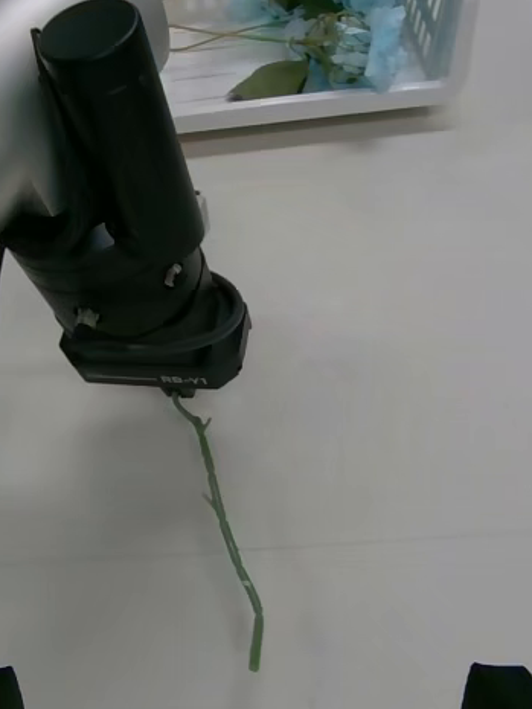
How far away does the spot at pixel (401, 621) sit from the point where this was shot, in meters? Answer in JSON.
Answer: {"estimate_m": 0.368}
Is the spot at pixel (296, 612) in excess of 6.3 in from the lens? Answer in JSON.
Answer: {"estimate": true}
